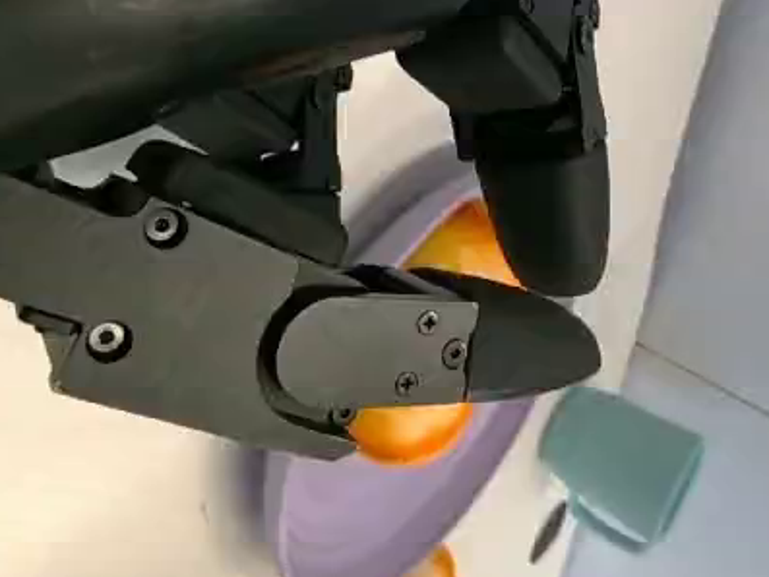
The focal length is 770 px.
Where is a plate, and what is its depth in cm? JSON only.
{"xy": [349, 548], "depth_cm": 33.1}
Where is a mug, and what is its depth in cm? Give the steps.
Location: (626, 465)
Edges: (544, 432), (681, 501)
Apparent size = √((681 - 544)² + (501 - 432)²) = 153 px
True size ≈ 10.0 cm
Distance = focal length × true size / apparent size = 770 × 10.0 / 153 = 50.3 cm
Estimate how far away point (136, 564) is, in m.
0.23
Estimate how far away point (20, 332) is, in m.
0.17
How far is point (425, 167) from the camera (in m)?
0.28
